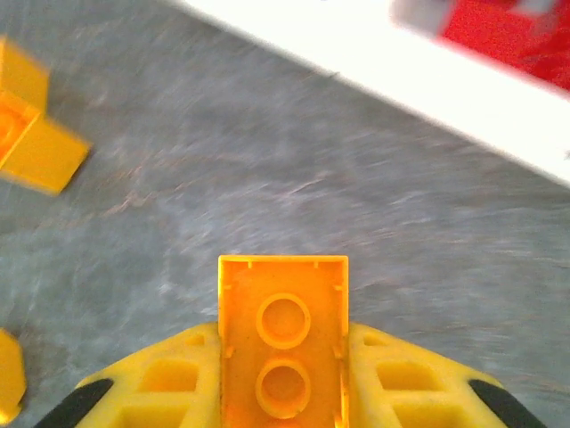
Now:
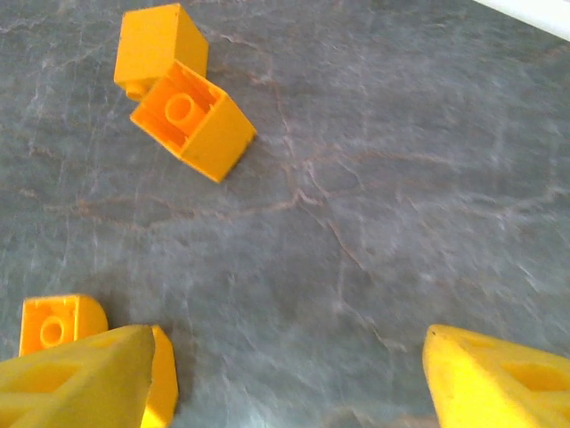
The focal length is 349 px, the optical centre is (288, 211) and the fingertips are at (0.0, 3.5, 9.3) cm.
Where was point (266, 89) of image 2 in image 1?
[101, 109]
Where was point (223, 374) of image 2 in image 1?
[68, 363]
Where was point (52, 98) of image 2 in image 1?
out of view
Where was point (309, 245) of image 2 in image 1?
[139, 239]
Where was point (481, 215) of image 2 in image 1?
[270, 198]
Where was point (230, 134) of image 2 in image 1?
[56, 149]
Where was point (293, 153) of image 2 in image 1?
[124, 163]
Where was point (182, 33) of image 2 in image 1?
[8, 65]
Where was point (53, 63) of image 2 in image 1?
out of view
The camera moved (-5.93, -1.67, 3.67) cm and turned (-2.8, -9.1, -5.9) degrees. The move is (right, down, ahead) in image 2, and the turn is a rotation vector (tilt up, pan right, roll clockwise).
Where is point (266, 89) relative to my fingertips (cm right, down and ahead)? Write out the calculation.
Match in image 1: (101, 109)
Lens distortion: small
With the camera's turn undone = (101, 109) rotated by (2.8, 9.1, 5.9) degrees = (176, 82)
Shift in x = 176 - 266 = -90 px
Pixels from centre = 176 - 288 = -112 px
Depth = (focal length · move right - pixels from centre · move ahead) / shift = (349 · (-5.93) - (-112) · 3.67) / (-90) = (-2069.57 - (-411.04)) / (-90) = -1658.53 / (-90) = 18.4 cm
Right of the camera = (x - centre x) · depth / focal length = (266 - 288) · 18.4 / 349 = -1.2 cm
Down from the camera = (y - centre y) · depth / focal length = (89 - 211) · 18.4 / 349 = -6.4 cm
Offset = (right, down, depth) - fingertips = (-1.2, -6.4, 18.4) - (0.0, 3.5, 9.3) = (-1.2, -9.9, 9.1) cm
Between the fingers? no
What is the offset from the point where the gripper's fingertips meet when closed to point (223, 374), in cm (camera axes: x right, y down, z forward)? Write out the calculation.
Match in image 1: (68, 363)
Lens distortion: small
With the camera's turn undone = (68, 363) rotated by (2.8, 9.1, 5.9) degrees = (130, 313)
Shift in x = 130 - 223 = -93 px
Pixels from centre = 130 - 288 = -158 px
Depth = (focal length · move right - pixels from centre · move ahead) / shift = (349 · (-5.93) - (-158) · 3.67) / (-93) = (-2069.57 - (-579.86)) / (-93) = -1489.71 / (-93) = 16.0 cm
Right of the camera = (x - centre x) · depth / focal length = (223 - 288) · 16.0 / 349 = -3.0 cm
Down from the camera = (y - centre y) · depth / focal length = (374 - 211) · 16.0 / 349 = 7.5 cm
Offset = (right, down, depth) - fingertips = (-3.0, 7.5, 16.0) - (0.0, 3.5, 9.3) = (-3.0, 4.0, 6.7) cm
Between the fingers? no
